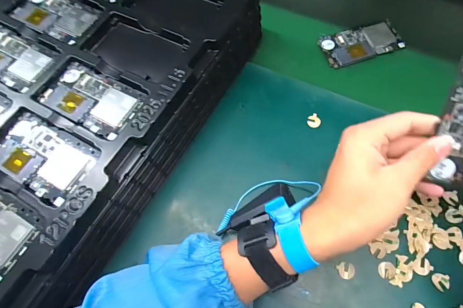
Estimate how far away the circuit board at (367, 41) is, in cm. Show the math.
Edge pixels: (323, 54), (398, 33)
Actual size ≈ 12.1 cm
Size in the image = sqrt((398 - 323)^2 + (54 - 33)^2) = 78 px
Focal length ≈ 300 px
Distance from the camera = focal length * actual size / size in the image = 300 * 12.1 / 78 = 46.5 cm
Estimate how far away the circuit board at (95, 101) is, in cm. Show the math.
Edge pixels: (50, 84), (123, 125)
Actual size ≈ 9.9 cm
Size in the image = sqrt((123 - 50)^2 + (125 - 84)^2) = 84 px
Distance from the camera = focal length * actual size / size in the image = 300 * 9.9 / 84 = 35.4 cm
